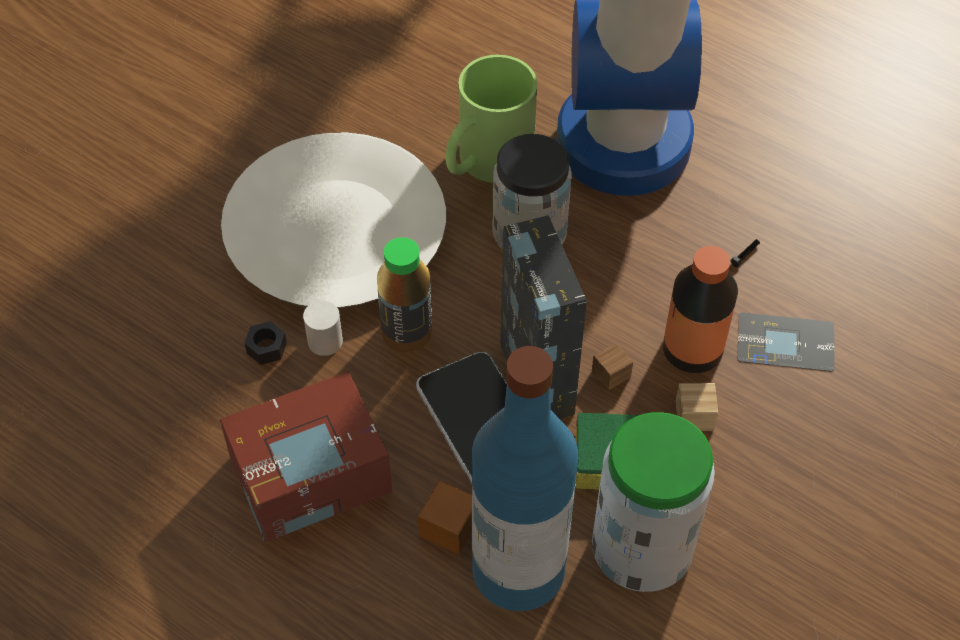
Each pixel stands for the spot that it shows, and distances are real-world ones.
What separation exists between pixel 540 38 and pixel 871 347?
48.7 centimetres

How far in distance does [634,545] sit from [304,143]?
21.62 inches

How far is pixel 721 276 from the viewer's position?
4.007 ft

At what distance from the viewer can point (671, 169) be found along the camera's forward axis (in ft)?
4.653

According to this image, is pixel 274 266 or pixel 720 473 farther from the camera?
pixel 274 266

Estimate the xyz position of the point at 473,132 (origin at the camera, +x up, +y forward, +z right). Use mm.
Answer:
(177, 1394, -6)

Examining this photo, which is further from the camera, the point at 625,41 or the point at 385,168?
the point at 385,168

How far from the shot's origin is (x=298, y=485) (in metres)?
1.176

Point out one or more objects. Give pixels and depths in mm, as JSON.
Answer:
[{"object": "box", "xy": [307, 455], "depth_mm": 1192}, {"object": "block", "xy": [698, 404], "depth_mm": 1260}]

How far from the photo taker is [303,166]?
1.438 metres

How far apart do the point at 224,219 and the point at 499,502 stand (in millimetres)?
480

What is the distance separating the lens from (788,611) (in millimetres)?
1185

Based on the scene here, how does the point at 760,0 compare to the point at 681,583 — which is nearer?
the point at 681,583

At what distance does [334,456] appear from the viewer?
3.909ft

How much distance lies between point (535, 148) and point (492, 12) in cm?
30.9

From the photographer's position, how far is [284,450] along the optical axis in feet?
3.919

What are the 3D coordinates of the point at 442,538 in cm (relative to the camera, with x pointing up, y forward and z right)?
(-17.8, 120.2, -3.1)

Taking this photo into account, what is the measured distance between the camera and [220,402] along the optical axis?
1296 millimetres
